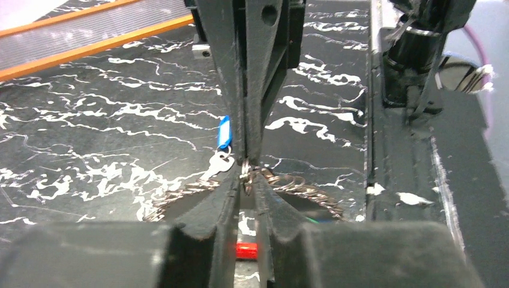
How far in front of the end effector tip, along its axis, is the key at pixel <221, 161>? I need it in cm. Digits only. 9.1
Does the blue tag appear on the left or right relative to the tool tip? left
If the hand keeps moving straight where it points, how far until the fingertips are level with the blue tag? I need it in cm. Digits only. 11.9
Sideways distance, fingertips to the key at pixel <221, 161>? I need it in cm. 2.9 left
